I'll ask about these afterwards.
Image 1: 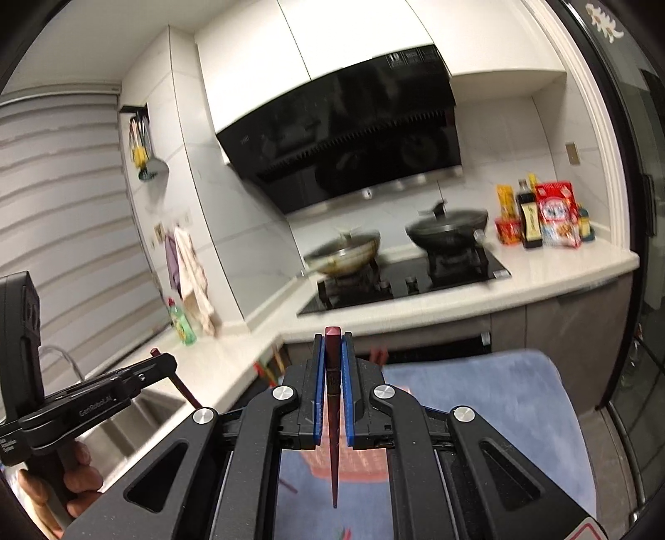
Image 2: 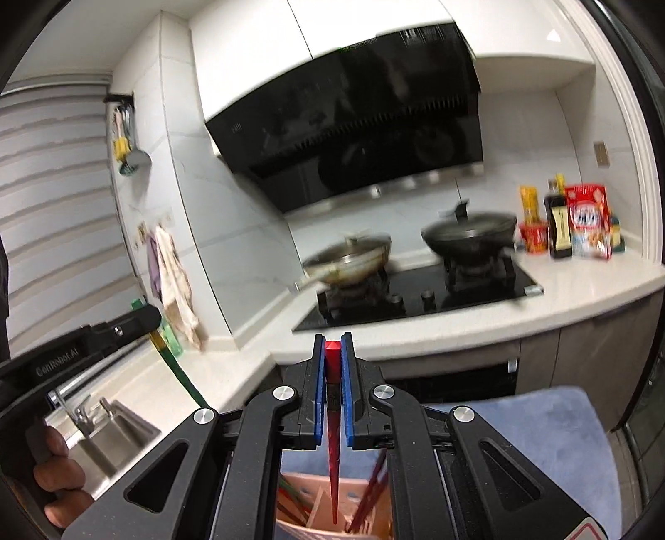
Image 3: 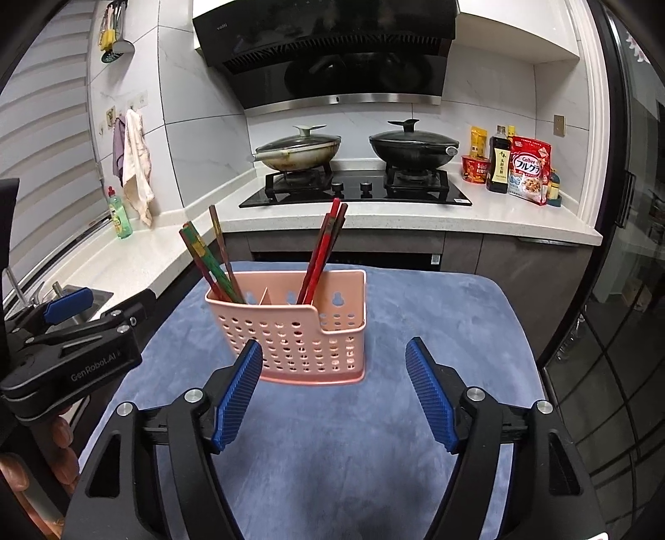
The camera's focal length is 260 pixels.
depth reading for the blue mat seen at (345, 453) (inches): 10.0
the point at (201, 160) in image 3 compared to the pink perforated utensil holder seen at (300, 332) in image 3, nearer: pink perforated utensil holder seen at (300, 332) in image 3
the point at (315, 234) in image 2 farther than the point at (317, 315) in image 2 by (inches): 12.7
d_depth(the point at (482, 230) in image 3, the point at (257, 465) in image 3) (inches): 15.0
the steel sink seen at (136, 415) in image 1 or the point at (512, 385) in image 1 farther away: steel sink seen at (136, 415) in image 1
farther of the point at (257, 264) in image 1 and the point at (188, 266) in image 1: point at (257, 264) in image 1
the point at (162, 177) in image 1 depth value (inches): 31.7
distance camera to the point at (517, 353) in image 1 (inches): 17.9
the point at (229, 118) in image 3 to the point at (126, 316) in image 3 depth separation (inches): 31.3
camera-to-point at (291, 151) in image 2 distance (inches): 32.7
